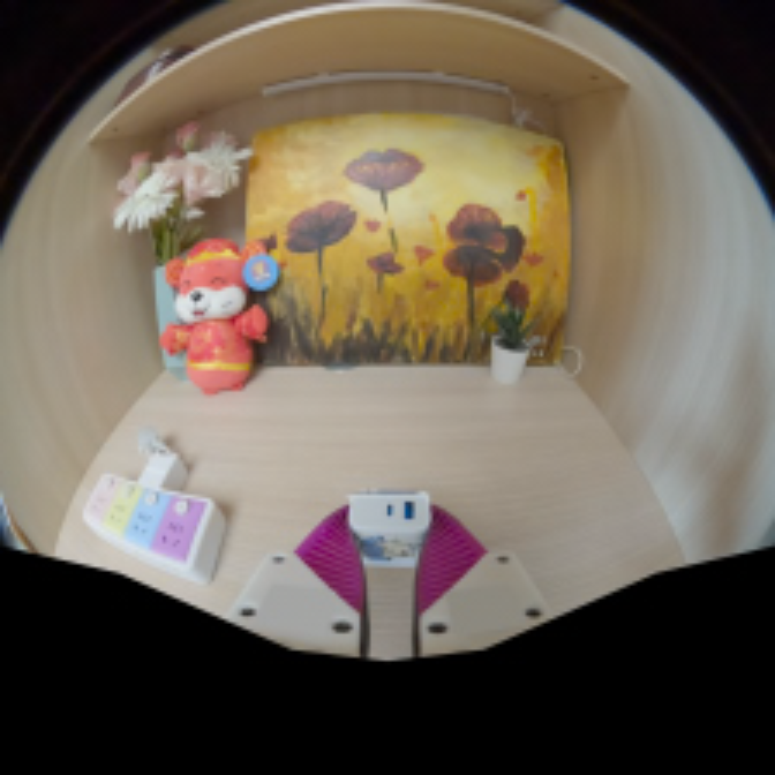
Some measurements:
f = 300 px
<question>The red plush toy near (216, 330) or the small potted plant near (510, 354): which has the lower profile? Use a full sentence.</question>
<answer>Of the red plush toy near (216, 330) and the small potted plant near (510, 354), the small potted plant is less tall.</answer>
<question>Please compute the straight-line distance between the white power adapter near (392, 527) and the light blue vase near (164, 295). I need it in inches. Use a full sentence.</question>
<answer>Between the white power adapter near (392, 527) and the light blue vase near (164, 295), the distance is 18.7 in.</answer>
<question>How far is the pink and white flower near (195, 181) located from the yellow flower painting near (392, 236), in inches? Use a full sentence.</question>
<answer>The vector from the pink and white flower near (195, 181) to the yellow flower painting near (392, 236) has a length of 12.1 in.</answer>
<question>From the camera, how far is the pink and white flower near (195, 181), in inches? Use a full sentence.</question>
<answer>The camera sees the pink and white flower near (195, 181) at a depth of 10.9 in.</answer>
